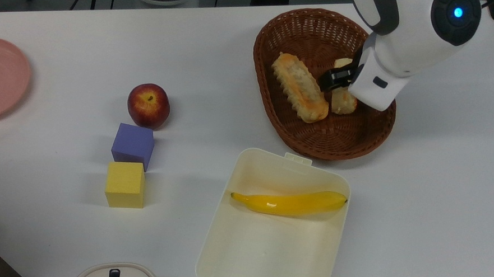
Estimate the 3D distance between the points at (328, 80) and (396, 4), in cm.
22.3
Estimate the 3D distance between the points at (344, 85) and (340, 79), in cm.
1.3
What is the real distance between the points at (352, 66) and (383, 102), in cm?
10.7
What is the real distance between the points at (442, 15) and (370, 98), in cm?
16.9
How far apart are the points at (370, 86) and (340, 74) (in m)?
0.110
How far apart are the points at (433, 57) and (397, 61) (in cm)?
6.0
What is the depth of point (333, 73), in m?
0.836
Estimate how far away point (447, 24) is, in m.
0.595
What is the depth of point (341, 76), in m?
0.838
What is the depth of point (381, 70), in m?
0.731
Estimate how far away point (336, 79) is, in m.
0.836
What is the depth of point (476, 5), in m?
0.600
